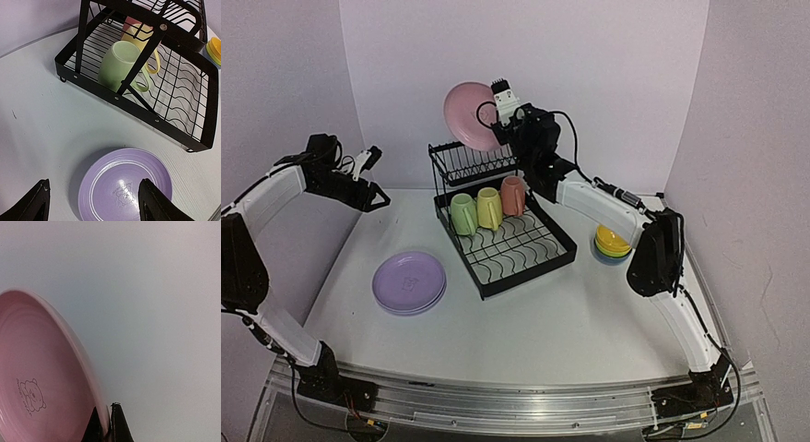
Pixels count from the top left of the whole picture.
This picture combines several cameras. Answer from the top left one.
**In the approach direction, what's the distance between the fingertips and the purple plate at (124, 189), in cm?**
Along the gripper's pointing direction, the purple plate at (124, 189) lies ahead of the fingertips by 12 centimeters.

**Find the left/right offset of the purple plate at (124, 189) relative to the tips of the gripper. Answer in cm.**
The off-center distance of the purple plate at (124, 189) from the gripper centerline is 6 centimeters to the right.

